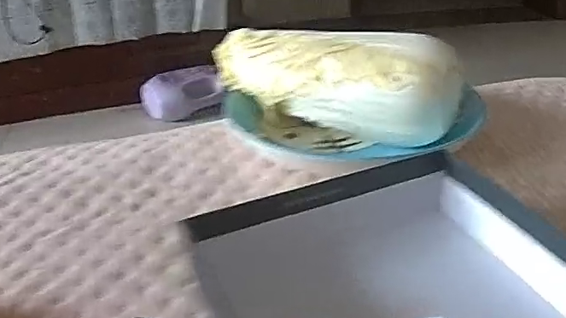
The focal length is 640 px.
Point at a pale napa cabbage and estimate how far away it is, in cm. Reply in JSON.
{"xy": [393, 89], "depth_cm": 44.4}
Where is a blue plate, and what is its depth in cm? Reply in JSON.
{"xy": [241, 108], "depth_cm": 50.4}
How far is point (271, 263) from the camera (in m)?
0.358
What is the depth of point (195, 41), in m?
1.745
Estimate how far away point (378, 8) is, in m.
2.533
